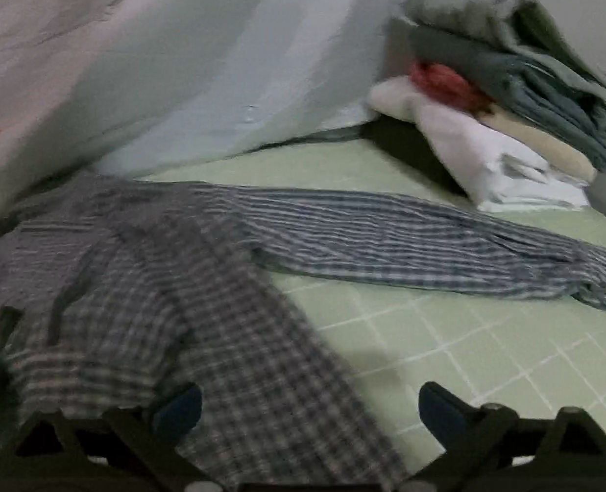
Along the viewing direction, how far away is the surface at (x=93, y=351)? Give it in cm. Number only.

20.3

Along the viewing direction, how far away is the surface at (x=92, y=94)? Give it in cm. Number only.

42.0

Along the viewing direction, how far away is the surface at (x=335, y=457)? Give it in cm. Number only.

15.8

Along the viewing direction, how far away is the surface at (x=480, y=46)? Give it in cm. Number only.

29.3

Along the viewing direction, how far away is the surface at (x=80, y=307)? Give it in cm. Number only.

23.4

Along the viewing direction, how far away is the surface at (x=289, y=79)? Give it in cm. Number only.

51.2

